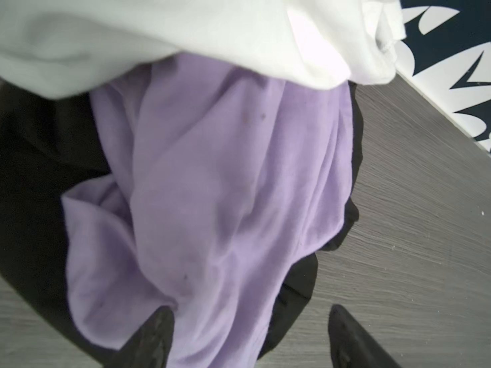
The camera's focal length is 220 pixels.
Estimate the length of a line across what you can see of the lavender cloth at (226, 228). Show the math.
Real span ≈ 16.3 cm
Endpoints: (62, 197), (320, 246)
Apparent span = √((320 - 62)² + (246 - 197)²) = 263 px
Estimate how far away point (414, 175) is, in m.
0.31
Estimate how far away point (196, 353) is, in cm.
11.9
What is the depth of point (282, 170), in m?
0.13
